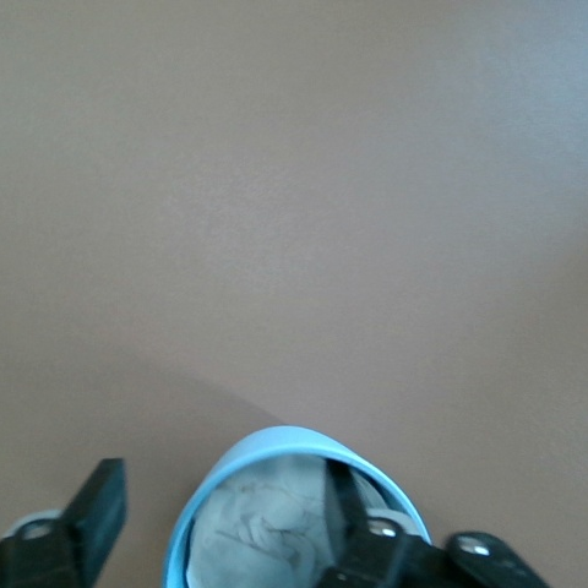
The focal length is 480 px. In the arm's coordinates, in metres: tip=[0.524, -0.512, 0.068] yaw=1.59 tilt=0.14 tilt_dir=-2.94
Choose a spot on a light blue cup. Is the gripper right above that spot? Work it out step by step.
Light blue cup: pixel (289, 516)
Going straight down, the gripper lands at: (223, 478)
Gap right in the picture ≈ 0.022 m
Gap up in the picture ≈ -0.010 m
Picture right, in the arm's axes = (cos(yaw), sin(yaw)) = (cos(1.59), sin(1.59)) = (-0.019, 1.000)
Picture up, in the arm's axes = (-sin(yaw), cos(yaw)) = (-1.000, -0.019)
Move = gap right × picture right + gap up × picture up = 0.022 × (-0.019, 1.000) + (-0.010) × (-1.000, -0.019) = (0.010, 0.022) m
Target = tip + move = (0.524, -0.512) + (0.010, 0.022) = (0.534, -0.490) m
Length of the move = √(0.010² + 0.022²) = 0.024 m
Lined up (within 0.02 m)? 0.024 ≥ 0.02, so no
